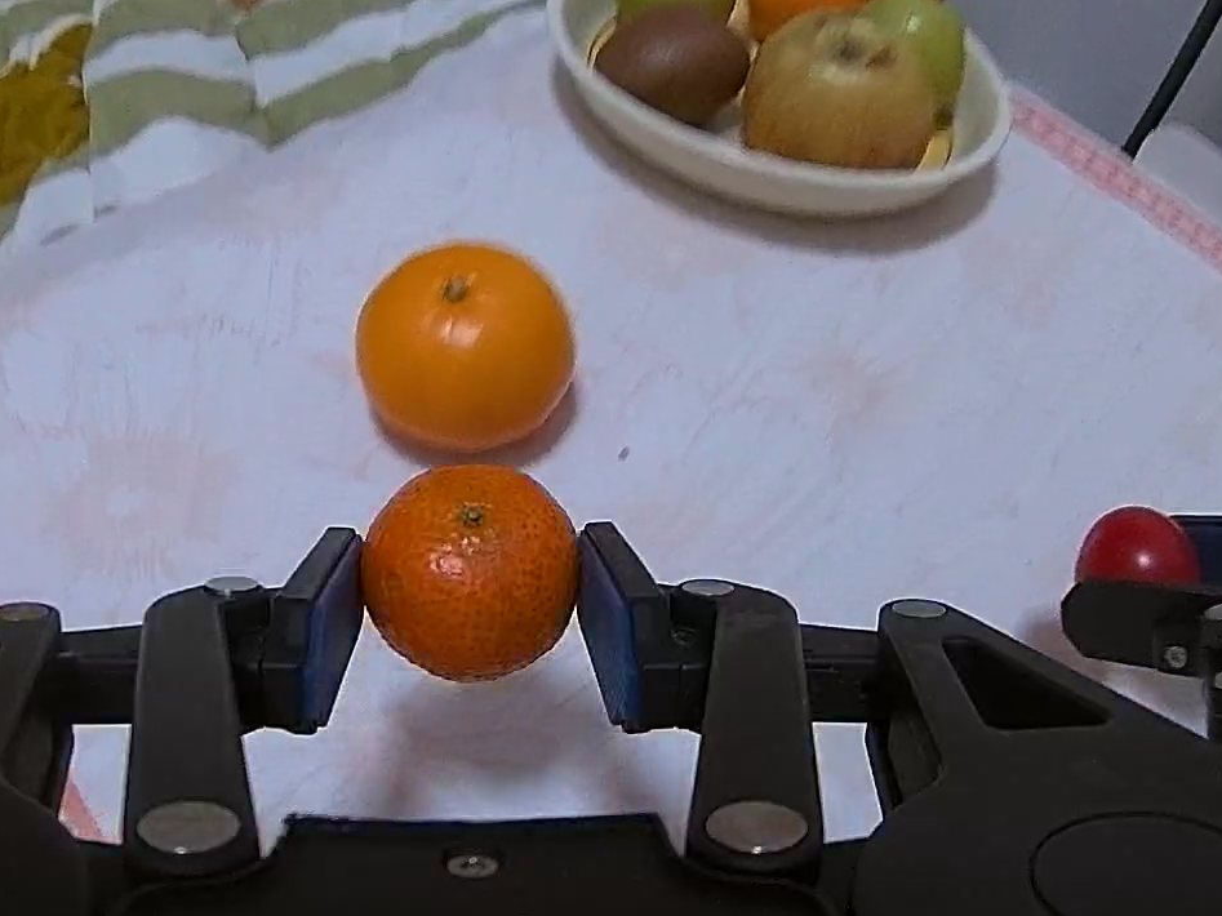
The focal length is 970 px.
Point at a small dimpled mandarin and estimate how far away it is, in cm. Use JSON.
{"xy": [470, 572], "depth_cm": 13.6}
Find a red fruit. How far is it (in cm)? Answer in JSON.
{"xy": [1134, 546], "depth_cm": 17.2}
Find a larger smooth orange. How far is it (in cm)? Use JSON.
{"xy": [463, 343], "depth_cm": 24.2}
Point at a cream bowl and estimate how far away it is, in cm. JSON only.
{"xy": [783, 189], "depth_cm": 31.9}
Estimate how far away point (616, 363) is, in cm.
29.3
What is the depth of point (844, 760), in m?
0.204
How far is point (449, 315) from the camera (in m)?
0.245
